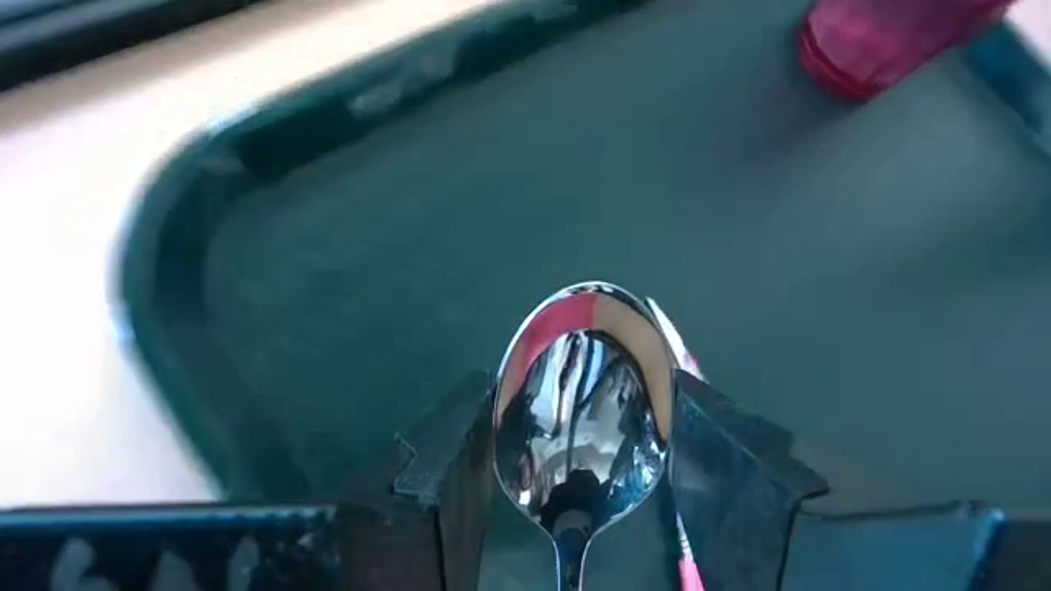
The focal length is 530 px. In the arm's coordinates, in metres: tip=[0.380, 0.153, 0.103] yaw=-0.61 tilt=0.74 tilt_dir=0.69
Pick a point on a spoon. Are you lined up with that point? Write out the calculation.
Spoon: pixel (577, 404)
Spot straight below the gripper: (579, 393)
Gap right in the image ≈ -0.006 m
Gap up in the image ≈ -0.005 m
Image right, in the arm's axes = (cos(yaw), sin(yaw)) = (cos(-0.61), sin(-0.61)) = (0.820, -0.573)
Image up, in the arm's axes = (-sin(yaw), cos(yaw)) = (0.573, 0.820)
Move = gap right * image right + gap up * image up = -0.006 * (0.820, -0.573) + (-0.005) * (0.573, 0.820) = (-0.008, -0.001) m
Target = tip + move = (0.380, 0.153) + (-0.008, -0.001) = (0.372, 0.152) m
Distance to move = sqrt((-0.008)^2 + (-0.001)^2) = 0.008 m
Lined up (within 0.02 m)? 0.008 < 0.02, so yes
